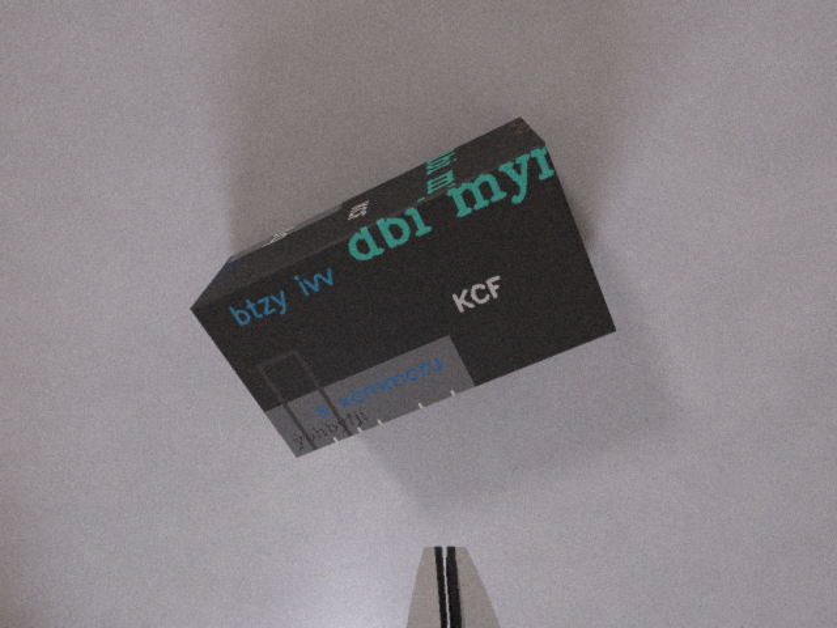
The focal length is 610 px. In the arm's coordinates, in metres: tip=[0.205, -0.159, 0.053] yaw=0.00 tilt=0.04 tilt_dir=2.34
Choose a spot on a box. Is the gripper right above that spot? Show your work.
Box: at (408, 292)
Spot straight below the gripper: (434, 338)
Error right in the image ≈ -0.010 m
Error up in the image ≈ 0.040 m
Image right, in the arm's axes = (cos(yaw), sin(yaw)) = (cos(0.00), sin(0.00)) = (1.000, 0.000)
Image up, in the arm's axes = (-sin(yaw), cos(yaw)) = (0.000, 1.000)
Move = error right * image right + error up * image up = -0.010 * (1.000, 0.000) + 0.040 * (0.000, 1.000) = (-0.010, 0.040) m
Goal = tip + move = (0.205, -0.159) + (-0.010, 0.040) = (0.195, -0.119) m
Length of the move = sqrt((-0.010)^2 + 0.040^2) = 0.041 m
Lined up (within 0.02 m)? 0.041 >= 0.02, so no
